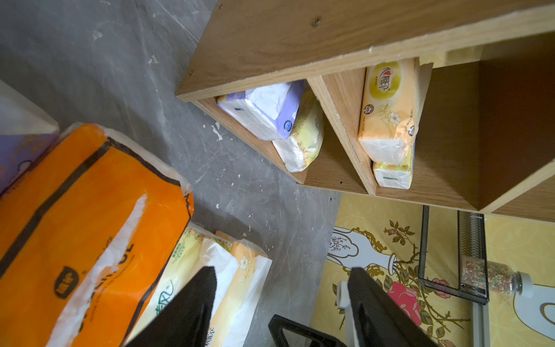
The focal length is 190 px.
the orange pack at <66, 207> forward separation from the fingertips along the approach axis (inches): 0.8
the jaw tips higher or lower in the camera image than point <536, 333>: higher
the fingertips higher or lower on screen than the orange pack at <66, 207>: lower
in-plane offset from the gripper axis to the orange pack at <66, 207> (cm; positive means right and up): -11.3, 2.4
